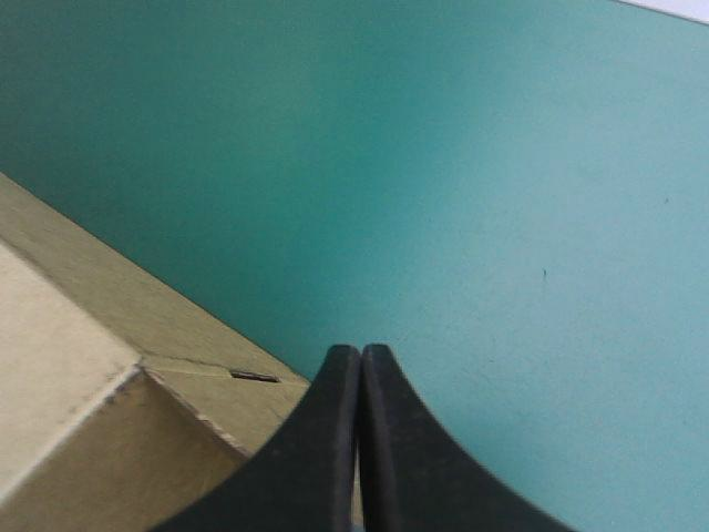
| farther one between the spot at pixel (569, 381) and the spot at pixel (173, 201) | spot at pixel (173, 201) |
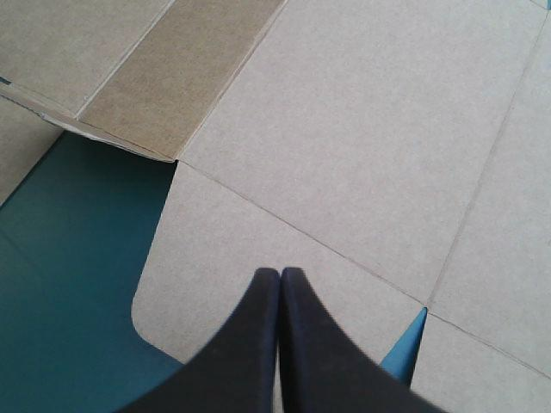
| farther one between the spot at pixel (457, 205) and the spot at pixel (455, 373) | spot at pixel (457, 205) |
